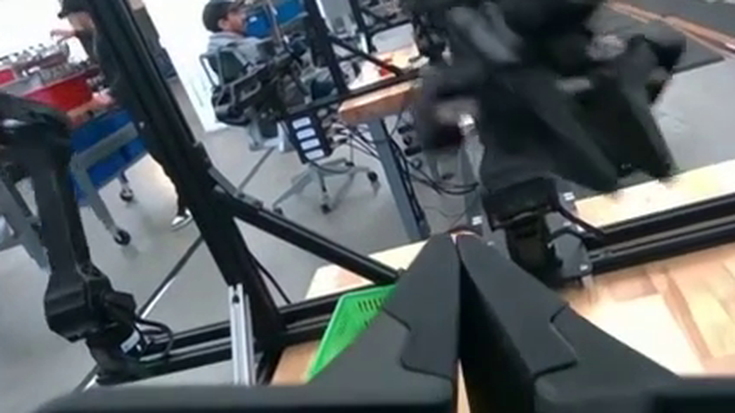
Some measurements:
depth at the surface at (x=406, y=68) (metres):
2.039
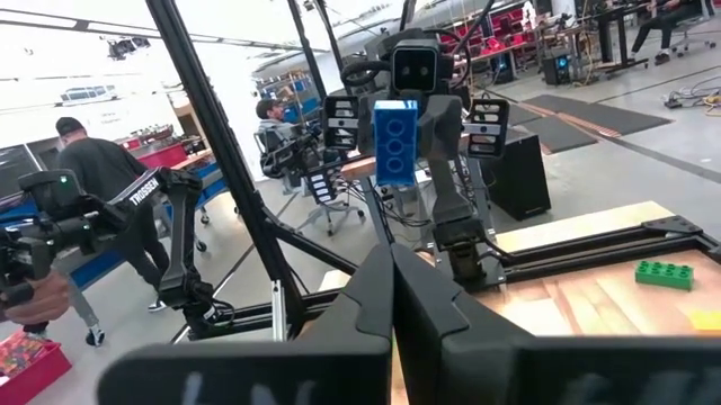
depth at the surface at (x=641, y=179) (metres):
2.558
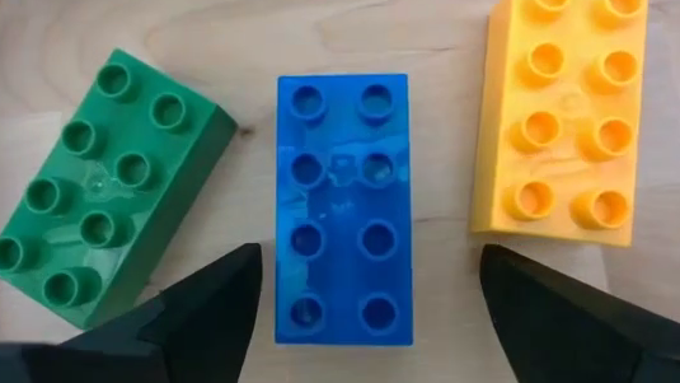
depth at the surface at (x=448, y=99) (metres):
0.118
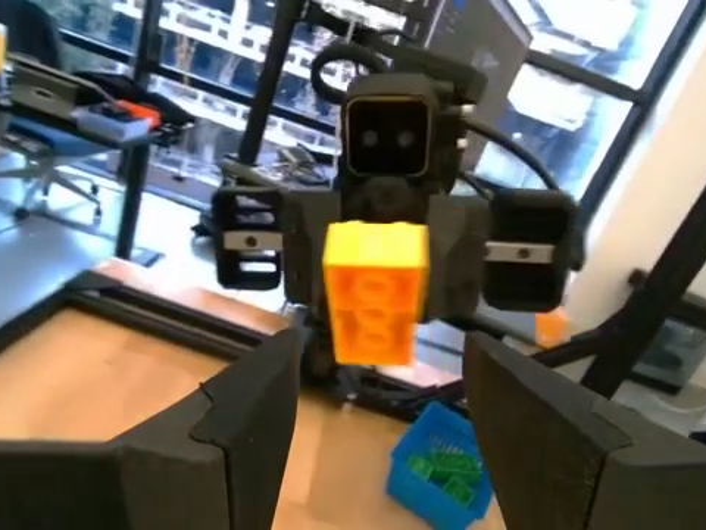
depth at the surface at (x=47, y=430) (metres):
0.466
